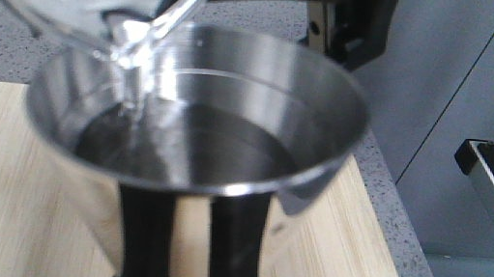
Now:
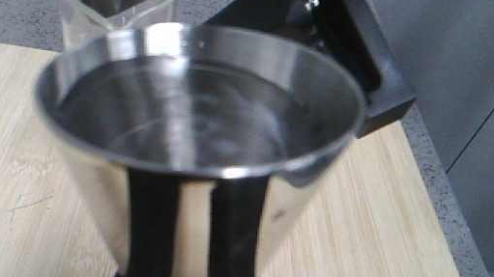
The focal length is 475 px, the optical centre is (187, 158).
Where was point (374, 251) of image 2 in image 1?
out of view
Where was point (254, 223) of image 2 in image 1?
on the gripper
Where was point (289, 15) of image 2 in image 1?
hidden
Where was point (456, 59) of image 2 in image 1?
[411, 53]
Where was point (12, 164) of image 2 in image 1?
out of view
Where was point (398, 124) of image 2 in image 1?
hidden
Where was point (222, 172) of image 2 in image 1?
moved
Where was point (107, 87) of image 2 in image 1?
moved
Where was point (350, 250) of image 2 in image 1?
out of view
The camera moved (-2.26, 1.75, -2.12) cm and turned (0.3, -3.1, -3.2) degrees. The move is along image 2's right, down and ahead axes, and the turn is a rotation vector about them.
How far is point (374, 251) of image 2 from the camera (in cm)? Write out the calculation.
Match in image 1: out of view, so can't triangulate
Depth ≈ 22.8 cm
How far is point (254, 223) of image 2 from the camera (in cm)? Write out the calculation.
Match in image 1: it moves with the camera, so can't triangulate
Depth ≈ 6.3 cm
